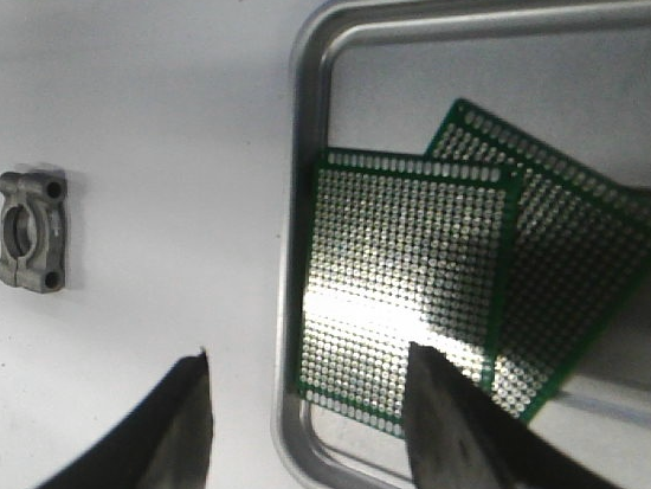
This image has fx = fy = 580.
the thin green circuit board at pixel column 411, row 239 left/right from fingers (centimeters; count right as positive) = +2.8
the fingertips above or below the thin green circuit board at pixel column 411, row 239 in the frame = below
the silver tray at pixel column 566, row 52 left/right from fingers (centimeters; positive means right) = +5.9
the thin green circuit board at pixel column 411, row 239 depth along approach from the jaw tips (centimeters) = 5.2
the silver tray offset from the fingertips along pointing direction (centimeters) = 4.4
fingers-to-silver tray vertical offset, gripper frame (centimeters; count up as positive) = +6.3
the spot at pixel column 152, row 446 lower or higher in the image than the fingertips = lower
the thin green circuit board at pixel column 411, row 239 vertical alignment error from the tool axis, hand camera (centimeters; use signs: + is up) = +1.3
